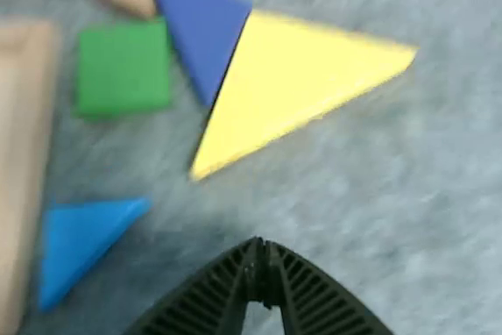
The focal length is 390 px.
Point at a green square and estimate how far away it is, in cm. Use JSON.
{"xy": [123, 66], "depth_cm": 15.7}
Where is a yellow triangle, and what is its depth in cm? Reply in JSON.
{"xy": [289, 96], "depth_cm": 15.5}
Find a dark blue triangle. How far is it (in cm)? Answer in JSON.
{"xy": [204, 31], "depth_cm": 16.1}
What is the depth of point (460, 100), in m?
0.163
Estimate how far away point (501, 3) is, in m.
0.174
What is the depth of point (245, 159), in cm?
15.8
